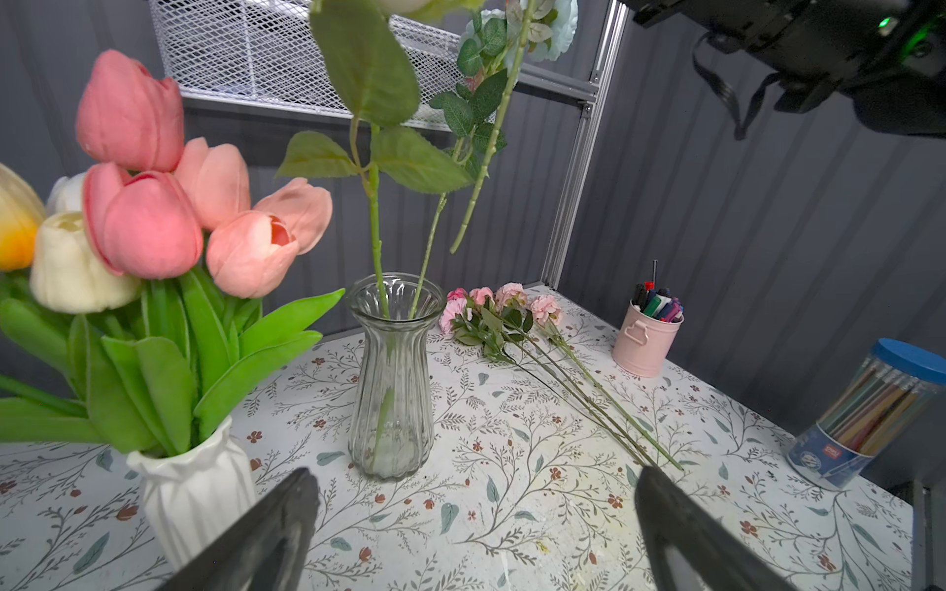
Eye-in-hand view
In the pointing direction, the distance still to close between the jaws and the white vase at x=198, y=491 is 2.8in.
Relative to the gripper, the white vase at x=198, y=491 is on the left.
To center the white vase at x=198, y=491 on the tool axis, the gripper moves 6.8in to the left and 4.3in down.
